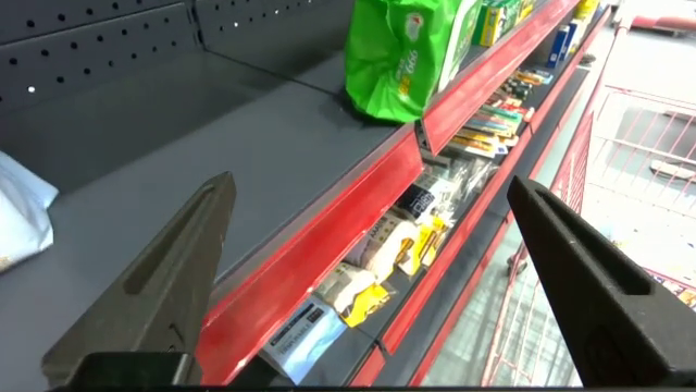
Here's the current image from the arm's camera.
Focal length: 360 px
How much further from the camera does the point at (373, 200) appear to be than the point at (135, 297)?
1: 20.2 cm 2: 10.9 cm
-> 1: 20.2 cm
How much further from the camera does the point at (527, 105) appear to be than the point at (287, 331)?
1: 274.6 cm 2: 130.3 cm 3: 29.3 cm 4: 61.8 cm
-> 4: 61.8 cm
How much further from the camera does the point at (638, 45) appear to be than the point at (88, 371)?
1: 117.8 cm 2: 78.5 cm 3: 176.7 cm 4: 265.2 cm
-> 4: 265.2 cm
depth from camera for the point at (491, 286)
1: 512.0 cm 2: 256.1 cm 3: 128.2 cm
-> 3: 128.2 cm
If you measured straight from the point at (373, 200) to the point at (88, 371) with a ruler, what would you get?
1: 32.2 cm 2: 63.4 cm 3: 45.2 cm 4: 23.0 cm
-> 4: 23.0 cm
